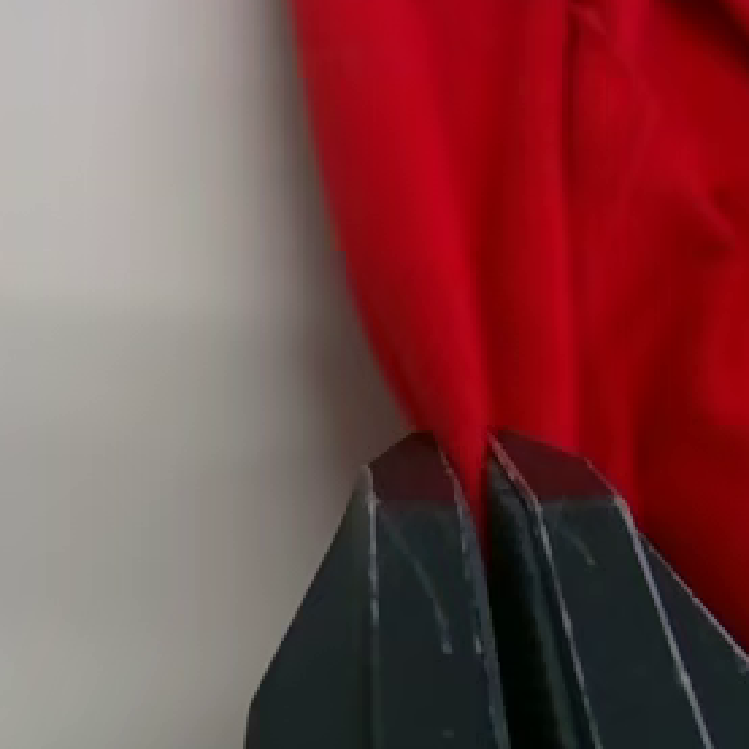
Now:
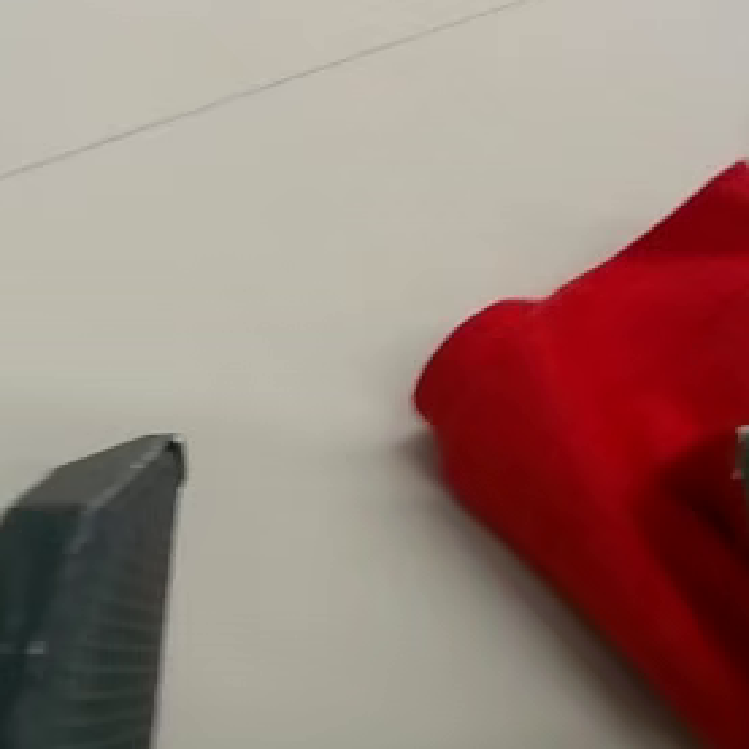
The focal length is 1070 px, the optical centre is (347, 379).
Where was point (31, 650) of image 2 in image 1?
on the gripper
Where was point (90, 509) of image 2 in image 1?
on the gripper
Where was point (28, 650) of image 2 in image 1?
on the gripper
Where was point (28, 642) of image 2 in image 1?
on the gripper
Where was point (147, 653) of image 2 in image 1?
on the gripper
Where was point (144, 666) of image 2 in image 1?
on the gripper
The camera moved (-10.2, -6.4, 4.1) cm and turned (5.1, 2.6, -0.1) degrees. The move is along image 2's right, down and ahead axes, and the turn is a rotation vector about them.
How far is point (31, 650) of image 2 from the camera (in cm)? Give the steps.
In image 1: it moves with the camera, so can't triangulate
Estimated depth: about 6.4 cm
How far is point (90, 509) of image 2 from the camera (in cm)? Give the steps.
In image 1: it moves with the camera, so can't triangulate
Estimated depth: about 7.6 cm
